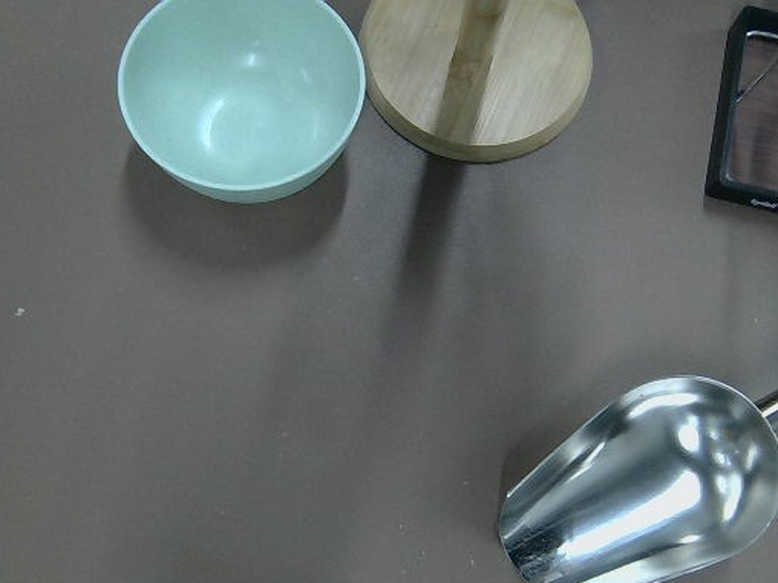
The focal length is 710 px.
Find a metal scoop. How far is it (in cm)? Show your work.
Pixel: (643, 493)
Edge pixels: (661, 380), (721, 560)
Span in the image = √((721 - 661)² + (560 - 380)²) = 190 px
Actual span ≈ 9.7 cm
Distance from the camera = focal length · actual span / span in the image = 710 · 9.7 / 190 = 36.2 cm
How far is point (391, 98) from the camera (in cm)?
43.9
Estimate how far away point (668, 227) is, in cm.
43.9
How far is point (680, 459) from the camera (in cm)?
38.2
